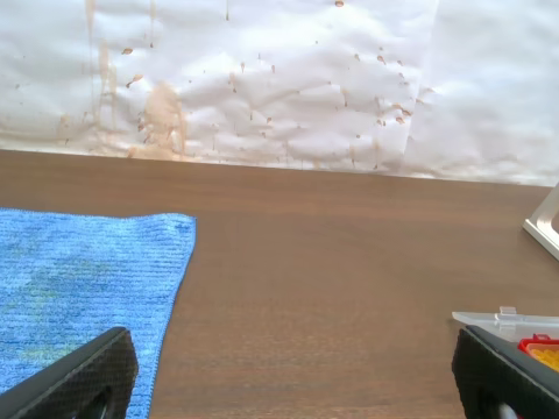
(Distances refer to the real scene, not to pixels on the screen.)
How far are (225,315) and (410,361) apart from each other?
161mm

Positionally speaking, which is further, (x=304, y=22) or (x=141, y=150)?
(x=141, y=150)

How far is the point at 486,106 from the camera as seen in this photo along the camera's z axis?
60.1 centimetres

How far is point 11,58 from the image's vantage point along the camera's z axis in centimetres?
53.0

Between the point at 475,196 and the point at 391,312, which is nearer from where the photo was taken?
the point at 391,312

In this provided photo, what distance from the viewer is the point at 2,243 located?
38.1cm

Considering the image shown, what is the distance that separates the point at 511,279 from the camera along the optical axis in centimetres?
42.0

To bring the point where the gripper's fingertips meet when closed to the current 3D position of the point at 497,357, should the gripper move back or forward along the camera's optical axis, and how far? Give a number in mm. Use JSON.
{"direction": "back", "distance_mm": 23}

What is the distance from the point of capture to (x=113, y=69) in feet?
1.783

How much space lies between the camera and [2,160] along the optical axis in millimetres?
543

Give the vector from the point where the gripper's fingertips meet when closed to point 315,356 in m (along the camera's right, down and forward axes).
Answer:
(0.027, 0.083, 0.208)

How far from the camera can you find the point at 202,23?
523mm

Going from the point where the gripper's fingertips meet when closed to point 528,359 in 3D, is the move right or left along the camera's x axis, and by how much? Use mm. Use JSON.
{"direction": "right", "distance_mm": 46}

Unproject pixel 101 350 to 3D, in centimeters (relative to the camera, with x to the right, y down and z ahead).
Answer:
(-4.0, 3.2, 8.6)

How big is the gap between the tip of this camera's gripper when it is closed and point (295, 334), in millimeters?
236

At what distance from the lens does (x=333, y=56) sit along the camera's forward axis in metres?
0.551

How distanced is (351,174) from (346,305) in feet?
1.030

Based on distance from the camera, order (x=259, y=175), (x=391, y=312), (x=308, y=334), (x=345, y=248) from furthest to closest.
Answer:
(x=259, y=175)
(x=345, y=248)
(x=391, y=312)
(x=308, y=334)

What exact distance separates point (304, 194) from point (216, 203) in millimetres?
129

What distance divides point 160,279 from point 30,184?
0.878 ft

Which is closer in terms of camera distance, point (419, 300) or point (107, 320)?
point (107, 320)

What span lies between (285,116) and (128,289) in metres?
0.357

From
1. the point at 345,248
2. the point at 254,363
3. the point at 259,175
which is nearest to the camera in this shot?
the point at 254,363

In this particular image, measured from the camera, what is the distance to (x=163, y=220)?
435 millimetres

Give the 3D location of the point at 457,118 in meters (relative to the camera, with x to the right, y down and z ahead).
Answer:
(0.289, -0.148, 0.607)

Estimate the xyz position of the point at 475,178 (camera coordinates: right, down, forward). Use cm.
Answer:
(34.7, -5.4, 66.0)

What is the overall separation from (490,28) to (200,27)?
1.380 ft
